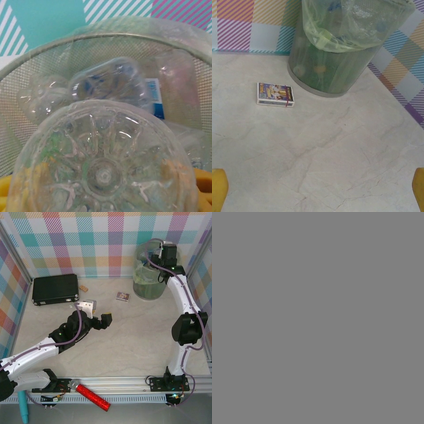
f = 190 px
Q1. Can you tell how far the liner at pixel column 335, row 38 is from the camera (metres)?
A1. Around 0.395 metres.

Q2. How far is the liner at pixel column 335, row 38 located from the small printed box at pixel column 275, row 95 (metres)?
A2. Best guess: 0.190 metres.

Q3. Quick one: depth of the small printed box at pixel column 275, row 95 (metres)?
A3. About 0.446 metres from the camera.

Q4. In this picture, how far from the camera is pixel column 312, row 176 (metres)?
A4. It's about 0.360 metres away.

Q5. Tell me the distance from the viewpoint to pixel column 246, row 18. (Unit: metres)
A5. Maybe 0.503 metres.

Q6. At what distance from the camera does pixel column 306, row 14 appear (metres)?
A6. Roughly 0.408 metres from the viewpoint.

